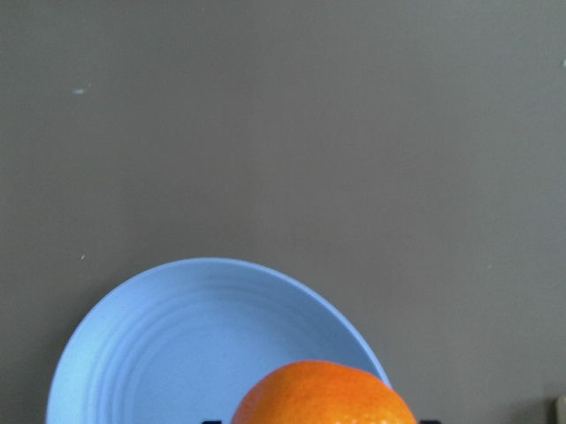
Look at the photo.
In this photo, does the plate at (195, 336) lie less than 46 cm from the point the shot was taken from? Reply YES or NO.
=> YES.
Based on this photo, what's the distance between the plate at (195, 336) and pixel (109, 366)? I need it in cm. Tell me briefly.
=> Around 6.3 cm, point to point.
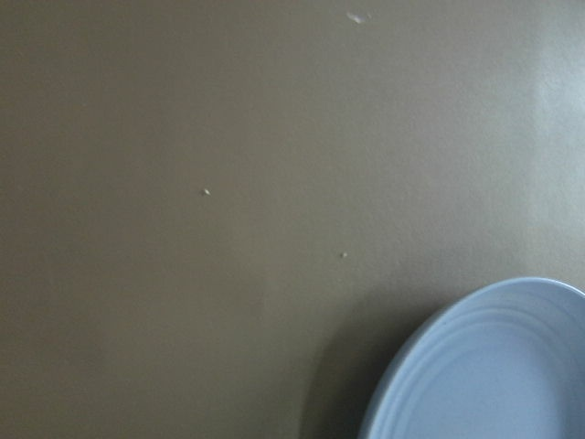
In this photo, does the plate at (494, 366) lie less than 17 cm from the point the shot was taken from? Reply YES or NO.
=> NO.
Based on this photo, what's the distance between pixel (479, 272) and the plate at (494, 366)? I need it in cm. Tell me briefly.
=> Around 5.9 cm, point to point.
